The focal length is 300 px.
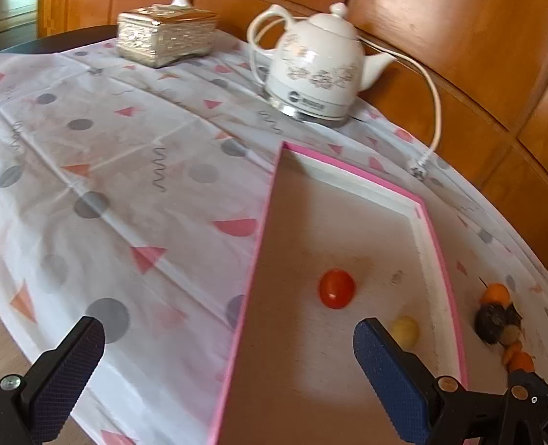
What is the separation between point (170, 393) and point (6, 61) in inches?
22.30

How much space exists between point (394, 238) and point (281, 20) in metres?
0.452

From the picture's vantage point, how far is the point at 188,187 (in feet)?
0.854

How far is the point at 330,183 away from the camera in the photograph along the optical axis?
1.087ft

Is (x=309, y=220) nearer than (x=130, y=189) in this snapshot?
No

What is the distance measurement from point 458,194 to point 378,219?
27.1 cm

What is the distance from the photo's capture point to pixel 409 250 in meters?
0.304

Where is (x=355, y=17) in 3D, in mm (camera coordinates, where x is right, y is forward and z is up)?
(168, 450, 381)

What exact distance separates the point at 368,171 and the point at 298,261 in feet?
0.641

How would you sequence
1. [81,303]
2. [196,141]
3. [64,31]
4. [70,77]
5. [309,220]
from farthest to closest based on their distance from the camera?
[64,31], [70,77], [196,141], [309,220], [81,303]

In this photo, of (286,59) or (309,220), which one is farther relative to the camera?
(286,59)

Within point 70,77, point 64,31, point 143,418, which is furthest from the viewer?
point 64,31

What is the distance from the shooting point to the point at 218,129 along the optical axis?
33.6 cm

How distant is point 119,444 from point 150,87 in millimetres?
433

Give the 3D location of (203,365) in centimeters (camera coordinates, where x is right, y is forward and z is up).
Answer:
(-4.0, 16.1, -8.6)

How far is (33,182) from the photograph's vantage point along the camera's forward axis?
0.657 feet

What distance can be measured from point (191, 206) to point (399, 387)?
213 millimetres

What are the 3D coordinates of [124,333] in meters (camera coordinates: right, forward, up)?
(-0.089, 0.156, -0.068)

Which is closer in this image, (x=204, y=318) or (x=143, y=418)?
(x=143, y=418)

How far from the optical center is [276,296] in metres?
0.209

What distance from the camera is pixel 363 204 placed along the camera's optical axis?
1.079 ft

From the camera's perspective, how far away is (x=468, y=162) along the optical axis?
47.7 cm

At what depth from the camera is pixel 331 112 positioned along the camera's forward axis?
44.1cm
